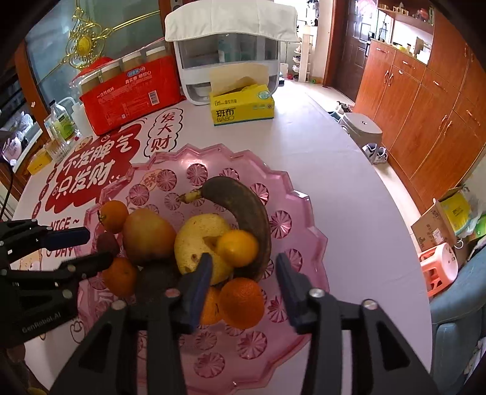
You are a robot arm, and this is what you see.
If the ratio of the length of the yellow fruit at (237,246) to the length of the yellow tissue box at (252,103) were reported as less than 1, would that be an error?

no

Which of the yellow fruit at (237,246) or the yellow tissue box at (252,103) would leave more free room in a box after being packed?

the yellow fruit

